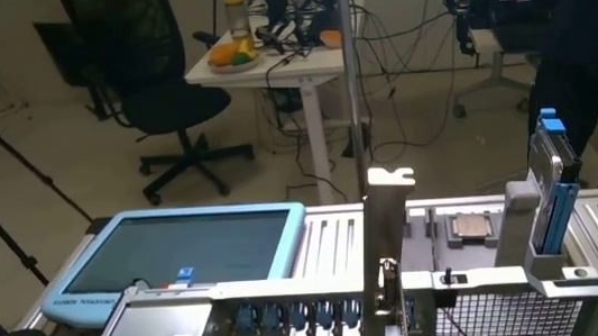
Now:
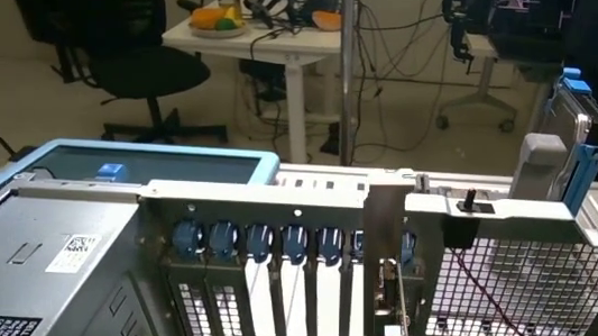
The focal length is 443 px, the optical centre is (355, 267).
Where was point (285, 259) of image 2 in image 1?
[318, 325]
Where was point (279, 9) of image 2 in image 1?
[288, 32]
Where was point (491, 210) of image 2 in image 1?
[465, 280]
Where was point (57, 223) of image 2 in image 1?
[162, 327]
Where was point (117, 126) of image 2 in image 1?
[152, 158]
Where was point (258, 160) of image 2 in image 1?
[287, 212]
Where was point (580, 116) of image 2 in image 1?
[554, 158]
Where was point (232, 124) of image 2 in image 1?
[257, 141]
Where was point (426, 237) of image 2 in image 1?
[422, 300]
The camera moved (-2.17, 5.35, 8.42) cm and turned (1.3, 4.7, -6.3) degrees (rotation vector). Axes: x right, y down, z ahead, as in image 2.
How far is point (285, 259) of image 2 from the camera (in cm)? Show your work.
Match in image 1: (318, 325)
Lens distortion: small
Corrected for the turn = (318, 325) rotated by (-1.3, -4.7, 6.3) degrees = (274, 329)
Shift in y = 329 - 259 = 70 px
Pixels from centre = 329 - 267 = 62 px
Depth = (focal length · move down - pixels from centre · move ahead) / shift = (443 · 5.35 - 62 · 8.42) / 70 = (2370.05 - 522.04) / 70 = 1848.01 / 70 = 26.4 cm
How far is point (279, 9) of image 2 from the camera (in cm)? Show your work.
Match in image 1: (288, 32)
Lens distortion: small
Corrected for the turn = (288, 32) rotated by (-1.3, -4.7, 6.3) degrees = (277, 34)
Shift in y = 34 - 9 = 25 px
Pixels from centre = 34 - 267 = -233 px
Depth = (focal length · move down - pixels from centre · move ahead) / shift = (443 · 5.35 - (-233) · 8.42) / 25 = (2370.05 - (-1961.86)) / 25 = 4331.91 / 25 = 173.3 cm
